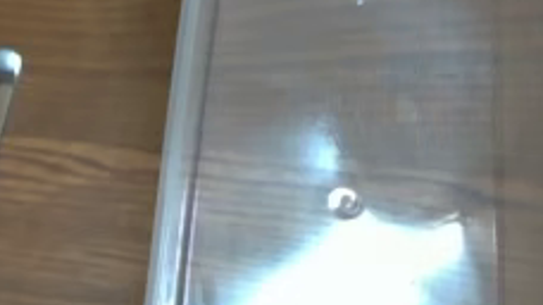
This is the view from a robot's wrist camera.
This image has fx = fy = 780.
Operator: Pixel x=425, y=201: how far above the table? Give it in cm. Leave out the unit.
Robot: 0.0
